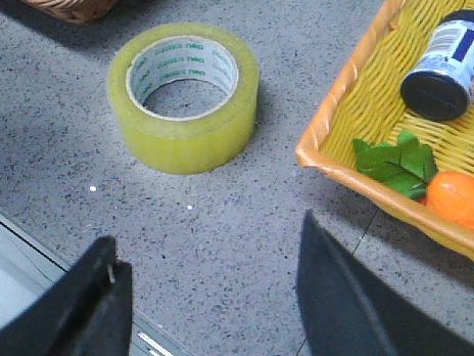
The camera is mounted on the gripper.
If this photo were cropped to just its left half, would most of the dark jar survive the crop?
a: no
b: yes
a
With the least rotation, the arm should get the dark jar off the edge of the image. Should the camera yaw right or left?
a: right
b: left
b
